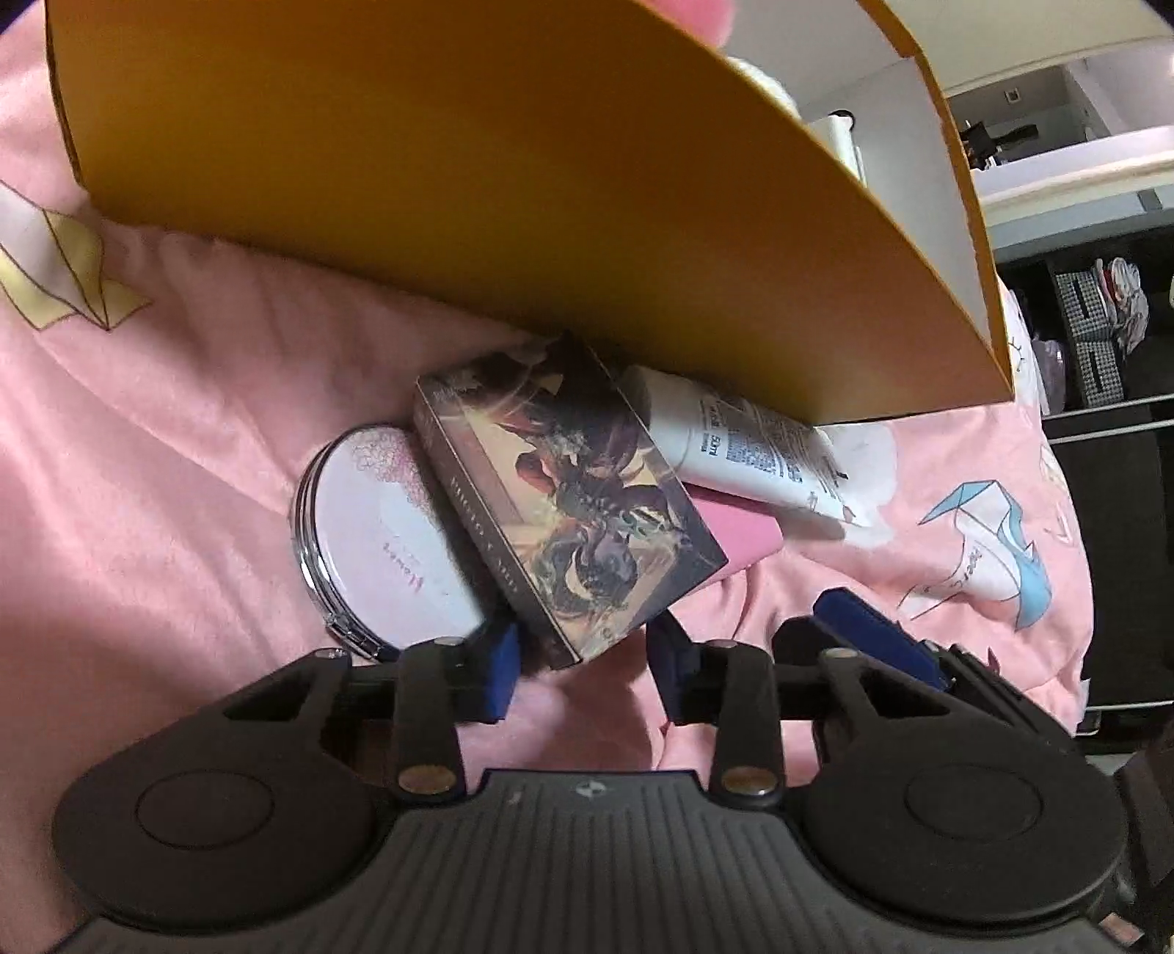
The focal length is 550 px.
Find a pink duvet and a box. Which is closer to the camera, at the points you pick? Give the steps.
Pink duvet: at (156, 442), depth: about 9.2 cm
Box: at (588, 534), depth: about 14.1 cm
Compare the depths: 9.2 < 14.1
Closer: pink duvet
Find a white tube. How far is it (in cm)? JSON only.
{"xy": [727, 445], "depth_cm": 18.8}
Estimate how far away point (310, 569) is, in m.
0.11
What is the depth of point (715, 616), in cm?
19.5
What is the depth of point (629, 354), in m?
0.18
